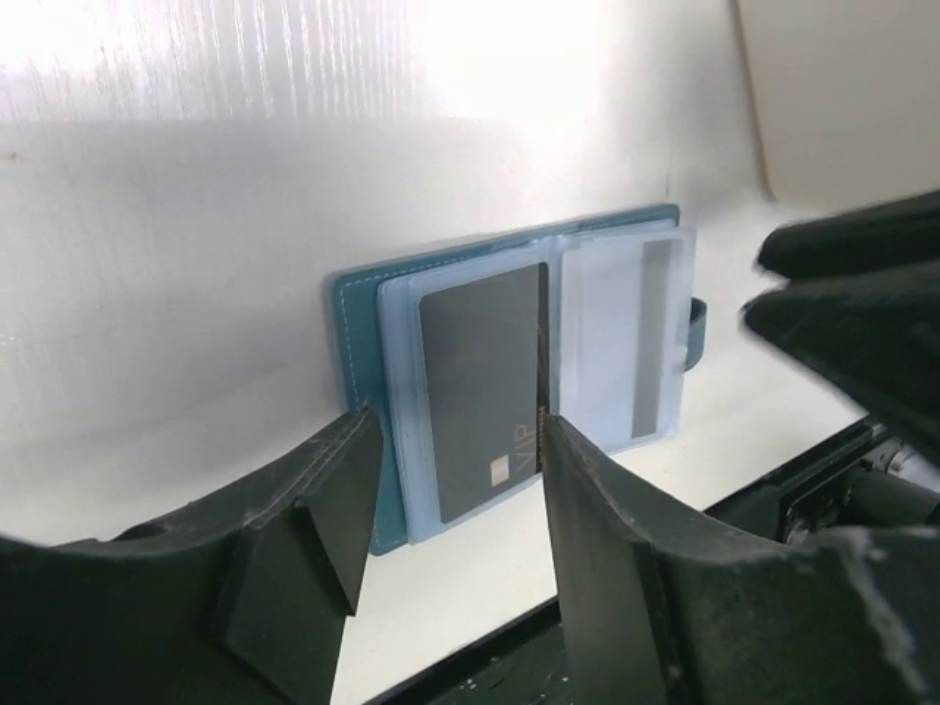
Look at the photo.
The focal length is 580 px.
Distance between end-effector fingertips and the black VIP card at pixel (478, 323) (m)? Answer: 0.051m.
